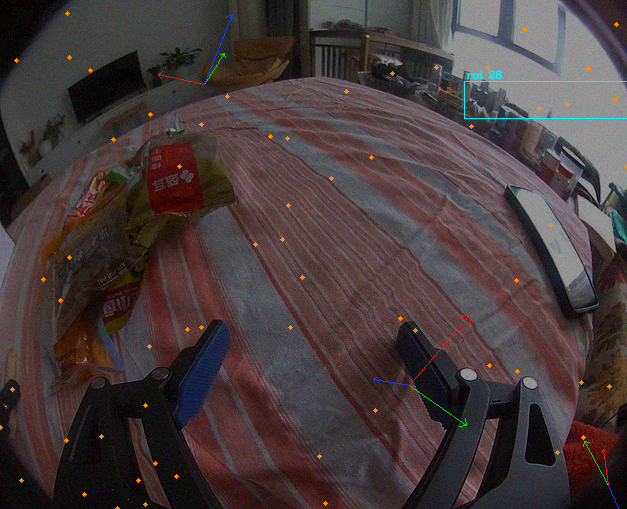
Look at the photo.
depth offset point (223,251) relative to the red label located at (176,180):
2 cm
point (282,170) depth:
21 cm
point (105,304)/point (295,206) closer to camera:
point (105,304)
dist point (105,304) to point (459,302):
22 cm
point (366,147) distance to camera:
24 cm
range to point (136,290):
13 cm
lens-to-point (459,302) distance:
13 cm
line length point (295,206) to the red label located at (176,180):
9 cm
